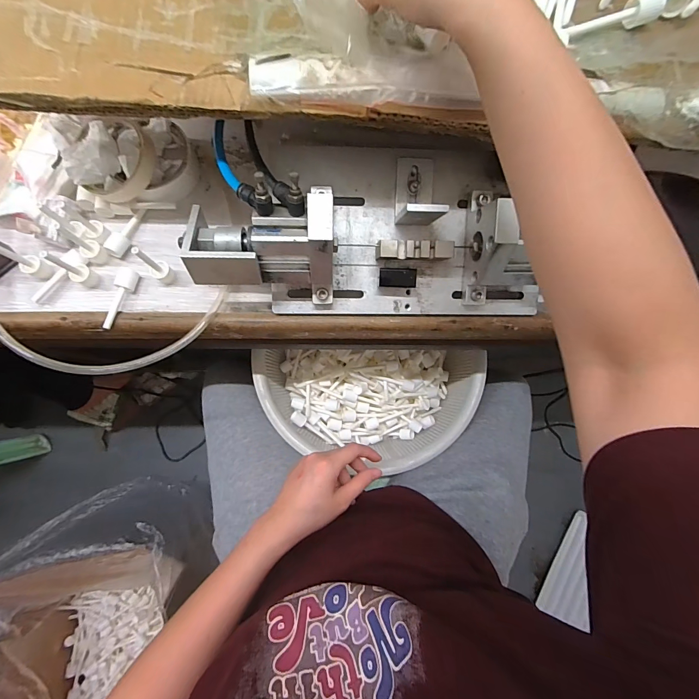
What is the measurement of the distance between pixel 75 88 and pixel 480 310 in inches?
15.13

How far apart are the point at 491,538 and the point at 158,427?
0.954 meters

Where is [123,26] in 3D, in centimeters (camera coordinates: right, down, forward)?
(-16.7, -23.9, 25.7)

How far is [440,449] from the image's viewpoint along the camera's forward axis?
529 millimetres

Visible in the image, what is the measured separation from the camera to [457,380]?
23.51 inches

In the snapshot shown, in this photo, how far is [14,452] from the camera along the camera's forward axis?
920 mm

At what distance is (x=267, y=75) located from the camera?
0.245 meters

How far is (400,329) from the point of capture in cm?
37.6

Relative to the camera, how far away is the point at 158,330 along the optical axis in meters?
0.357

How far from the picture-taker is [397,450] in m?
0.569

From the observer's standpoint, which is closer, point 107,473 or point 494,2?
point 494,2

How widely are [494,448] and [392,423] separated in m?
0.163

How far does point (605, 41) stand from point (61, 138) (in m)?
0.509

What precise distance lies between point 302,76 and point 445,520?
18.49 inches

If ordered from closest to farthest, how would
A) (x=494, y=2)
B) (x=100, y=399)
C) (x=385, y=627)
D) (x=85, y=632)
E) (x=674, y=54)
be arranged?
(x=494, y=2) < (x=385, y=627) < (x=674, y=54) < (x=85, y=632) < (x=100, y=399)

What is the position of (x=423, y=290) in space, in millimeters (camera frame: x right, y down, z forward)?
(77, -62, 363)

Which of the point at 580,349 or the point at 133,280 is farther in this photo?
the point at 133,280

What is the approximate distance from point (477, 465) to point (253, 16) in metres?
0.540

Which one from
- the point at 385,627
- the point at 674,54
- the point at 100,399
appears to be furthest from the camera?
the point at 100,399

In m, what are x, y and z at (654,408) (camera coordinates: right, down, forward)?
(0.148, 0.029, 0.168)

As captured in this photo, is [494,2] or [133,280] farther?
[133,280]

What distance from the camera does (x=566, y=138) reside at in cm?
17.5

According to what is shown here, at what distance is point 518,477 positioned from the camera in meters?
0.490
